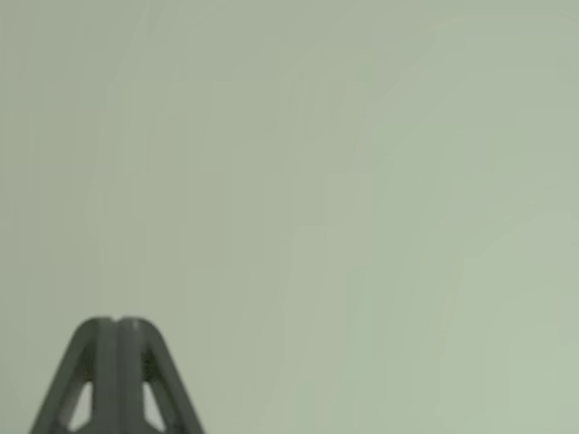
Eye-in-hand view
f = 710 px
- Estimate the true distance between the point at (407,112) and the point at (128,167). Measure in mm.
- roughly 255 millimeters
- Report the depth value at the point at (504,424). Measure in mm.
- roughly 913 millimeters
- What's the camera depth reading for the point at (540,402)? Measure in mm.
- roughly 899 millimeters
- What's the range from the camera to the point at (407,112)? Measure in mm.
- roughly 691 millimeters
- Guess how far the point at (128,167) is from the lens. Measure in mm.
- roughly 676 millimeters
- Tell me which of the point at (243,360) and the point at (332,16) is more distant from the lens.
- the point at (243,360)
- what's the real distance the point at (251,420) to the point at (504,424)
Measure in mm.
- roughly 298 millimeters
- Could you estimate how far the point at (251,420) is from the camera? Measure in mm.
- roughly 867 millimeters
